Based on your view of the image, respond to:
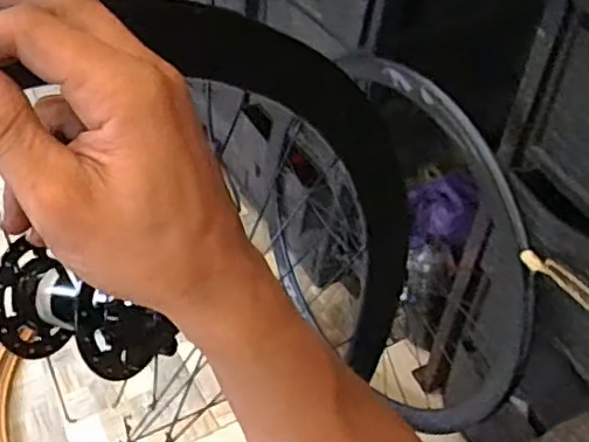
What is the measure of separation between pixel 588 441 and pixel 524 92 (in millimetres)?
408

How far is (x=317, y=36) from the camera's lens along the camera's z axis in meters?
1.22

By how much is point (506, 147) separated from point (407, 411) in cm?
49.1

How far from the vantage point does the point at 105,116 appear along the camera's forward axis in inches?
8.56

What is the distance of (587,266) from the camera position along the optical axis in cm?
87.3

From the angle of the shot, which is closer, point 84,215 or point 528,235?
point 84,215

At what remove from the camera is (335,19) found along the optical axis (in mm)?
1175

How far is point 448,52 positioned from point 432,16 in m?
0.06

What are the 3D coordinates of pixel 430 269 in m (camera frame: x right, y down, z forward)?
(0.234, 0.083, 1.309)

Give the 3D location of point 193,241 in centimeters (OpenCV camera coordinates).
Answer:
(-3.6, 0.7, 23.2)

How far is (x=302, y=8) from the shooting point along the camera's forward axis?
1.24 m

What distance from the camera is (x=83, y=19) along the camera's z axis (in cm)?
24.0

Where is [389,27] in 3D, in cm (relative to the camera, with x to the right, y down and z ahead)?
(14.2, -30.8, 108.8)

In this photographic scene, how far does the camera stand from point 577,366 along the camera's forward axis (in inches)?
38.20

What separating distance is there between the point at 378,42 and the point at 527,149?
0.31 m

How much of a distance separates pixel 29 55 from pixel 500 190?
80.6 cm

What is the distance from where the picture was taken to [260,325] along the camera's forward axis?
25.9 centimetres

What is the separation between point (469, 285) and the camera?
111.4cm

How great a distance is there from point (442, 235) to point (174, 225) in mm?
1100
